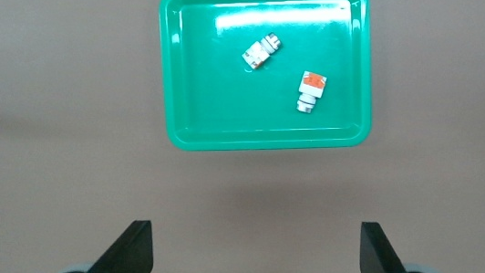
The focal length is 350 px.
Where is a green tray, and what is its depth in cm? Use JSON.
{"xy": [225, 105], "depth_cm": 59.7}
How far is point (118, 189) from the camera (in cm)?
62.1
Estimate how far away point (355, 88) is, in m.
0.578
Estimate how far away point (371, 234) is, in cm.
13.6
